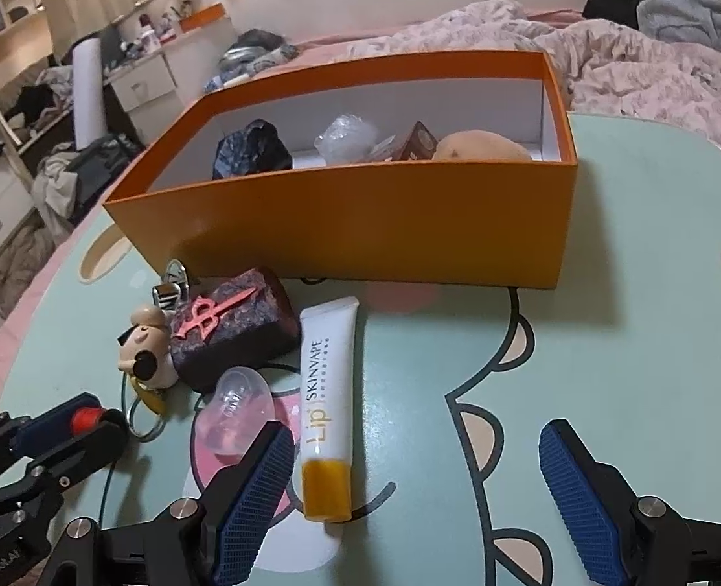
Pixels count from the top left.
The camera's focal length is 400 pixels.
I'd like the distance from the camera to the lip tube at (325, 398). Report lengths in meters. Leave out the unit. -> 0.141
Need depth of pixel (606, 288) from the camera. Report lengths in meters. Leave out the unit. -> 0.156
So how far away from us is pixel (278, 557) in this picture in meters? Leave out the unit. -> 0.122
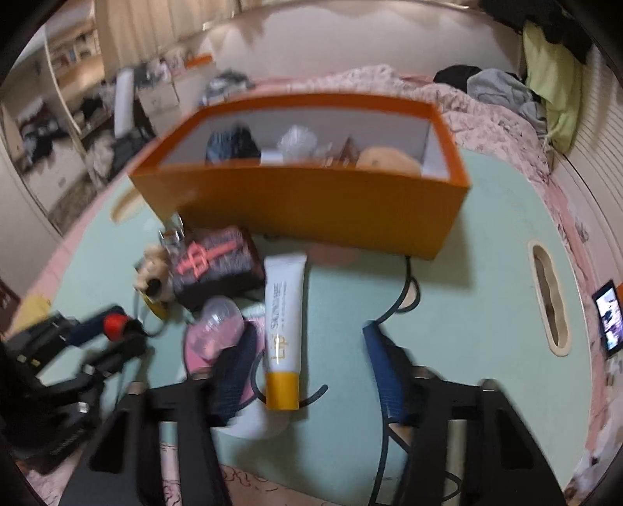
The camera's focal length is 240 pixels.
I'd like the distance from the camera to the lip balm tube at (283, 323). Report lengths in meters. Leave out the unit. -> 0.123
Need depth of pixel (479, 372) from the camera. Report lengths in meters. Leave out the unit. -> 0.107
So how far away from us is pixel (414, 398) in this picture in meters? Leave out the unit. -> 0.065
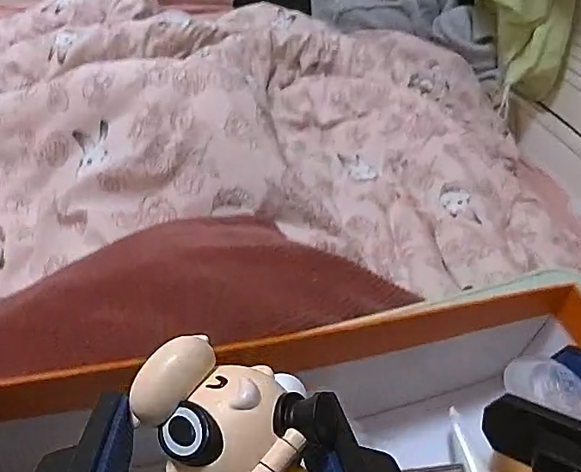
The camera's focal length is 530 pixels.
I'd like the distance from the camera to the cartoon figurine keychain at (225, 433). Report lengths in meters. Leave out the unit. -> 0.092
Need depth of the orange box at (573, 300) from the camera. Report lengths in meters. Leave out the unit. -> 0.214
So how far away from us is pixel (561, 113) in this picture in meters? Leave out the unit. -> 0.911
